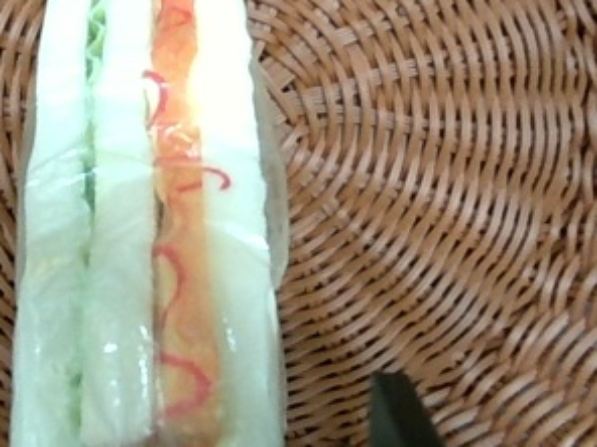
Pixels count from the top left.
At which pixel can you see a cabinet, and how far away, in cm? cabinet not visible
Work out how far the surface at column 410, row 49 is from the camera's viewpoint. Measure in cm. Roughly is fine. 23 centimeters
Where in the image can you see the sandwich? column 152, row 252
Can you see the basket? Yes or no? yes
